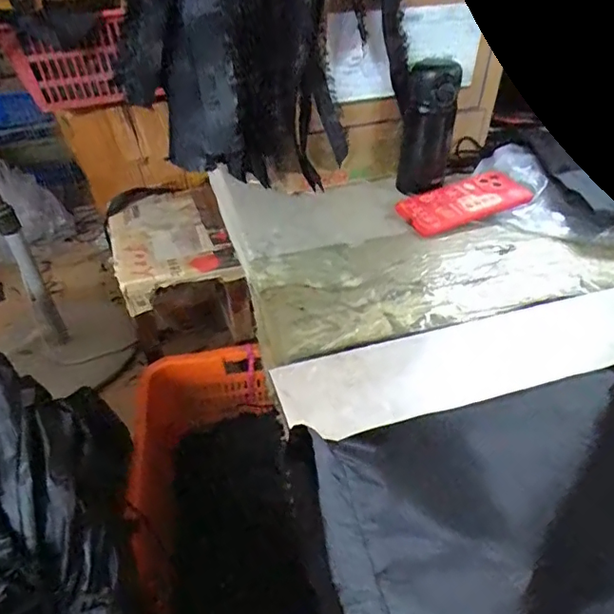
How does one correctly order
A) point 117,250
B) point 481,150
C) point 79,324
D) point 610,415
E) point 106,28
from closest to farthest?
point 610,415
point 481,150
point 106,28
point 117,250
point 79,324

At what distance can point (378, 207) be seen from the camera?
691 millimetres

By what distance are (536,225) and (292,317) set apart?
0.33 meters

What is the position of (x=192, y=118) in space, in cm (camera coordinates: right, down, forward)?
(-12.8, -21.1, 59.3)

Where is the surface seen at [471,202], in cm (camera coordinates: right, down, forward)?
(20.6, -13.0, 66.0)

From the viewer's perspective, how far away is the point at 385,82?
658 millimetres

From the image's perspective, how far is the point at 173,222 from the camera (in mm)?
1110

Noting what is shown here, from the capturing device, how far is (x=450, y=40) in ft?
2.08

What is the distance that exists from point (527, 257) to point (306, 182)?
28.7 centimetres

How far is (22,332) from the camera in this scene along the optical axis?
4.941 ft

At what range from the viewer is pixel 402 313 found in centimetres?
53.2

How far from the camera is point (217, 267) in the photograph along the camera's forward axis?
39.65 inches

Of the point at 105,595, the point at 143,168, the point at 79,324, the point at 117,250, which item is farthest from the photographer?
the point at 79,324

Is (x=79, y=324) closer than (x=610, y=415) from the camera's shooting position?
No

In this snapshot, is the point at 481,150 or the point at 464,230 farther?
the point at 481,150

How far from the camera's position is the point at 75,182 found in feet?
6.19

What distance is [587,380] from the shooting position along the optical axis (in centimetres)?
38.8

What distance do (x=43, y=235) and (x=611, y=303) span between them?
5.066 ft

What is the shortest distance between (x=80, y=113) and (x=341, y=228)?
0.73m

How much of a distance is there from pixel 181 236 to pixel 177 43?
1.823 feet

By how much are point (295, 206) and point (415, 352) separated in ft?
0.97

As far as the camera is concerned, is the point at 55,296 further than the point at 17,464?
Yes

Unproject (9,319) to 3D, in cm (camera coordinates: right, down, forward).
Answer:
(-84.5, 3.6, 150.5)
